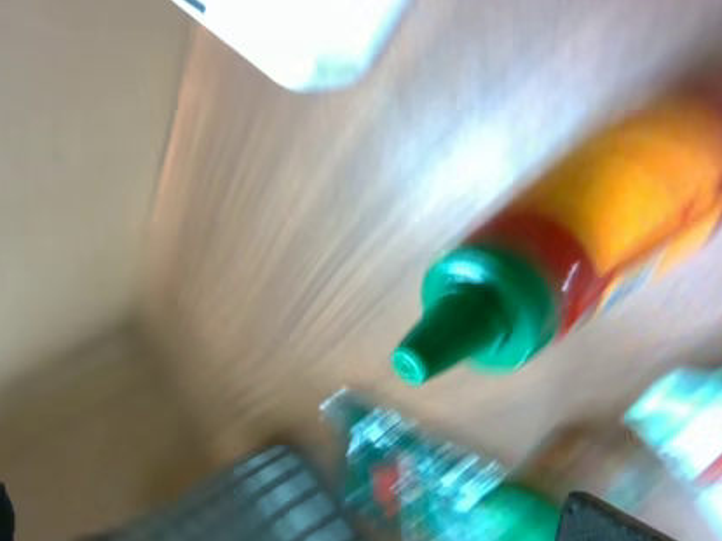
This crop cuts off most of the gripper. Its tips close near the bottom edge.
left/right shift for the bottle at (628, 205): 11.3cm right
the bottle at (628, 205) approach depth from the gripper tips: 11.2cm
Aim at the bottle at (628, 205) image vertical direction: Up
